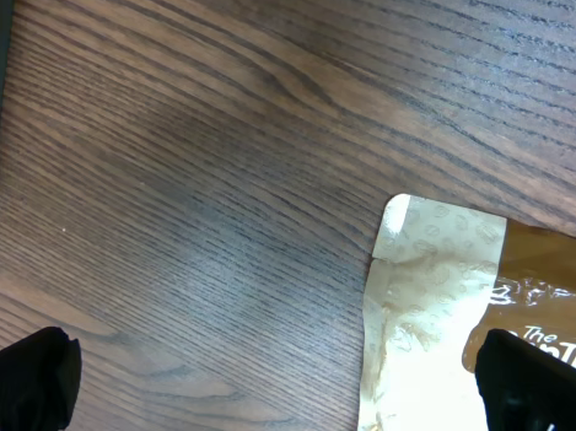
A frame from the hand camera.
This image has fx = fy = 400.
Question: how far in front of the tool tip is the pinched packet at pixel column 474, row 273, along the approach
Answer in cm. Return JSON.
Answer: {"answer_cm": 6.1}

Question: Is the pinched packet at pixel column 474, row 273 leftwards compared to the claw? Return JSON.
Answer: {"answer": false}

